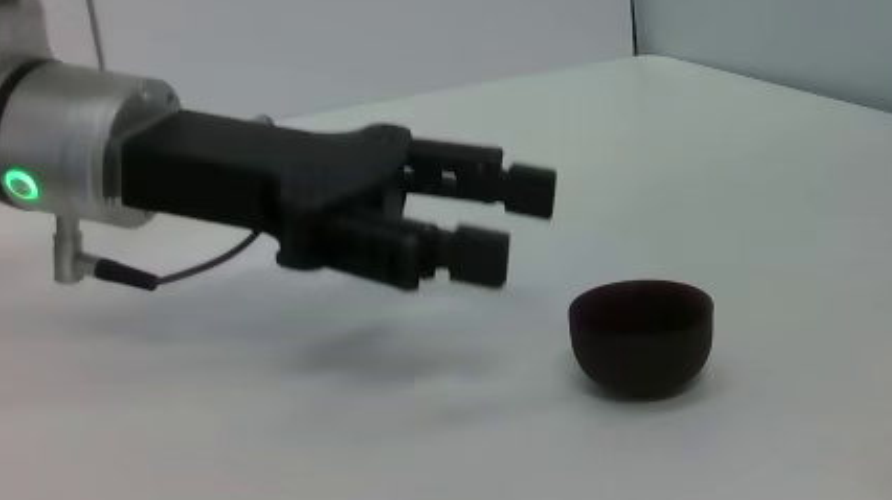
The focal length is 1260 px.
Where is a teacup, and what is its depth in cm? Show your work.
Pixel: (643, 335)
Opposite edges: (570, 341), (710, 341)
Size in pixels = 710 − 570 = 140 px
Physical size ≈ 4.8 cm
Distance = focal length × physical size ÷ size in pixels = 1260 × 4.8 ÷ 140 = 43.2 cm
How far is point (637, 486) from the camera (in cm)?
38.4
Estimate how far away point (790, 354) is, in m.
0.466
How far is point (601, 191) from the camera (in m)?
0.668
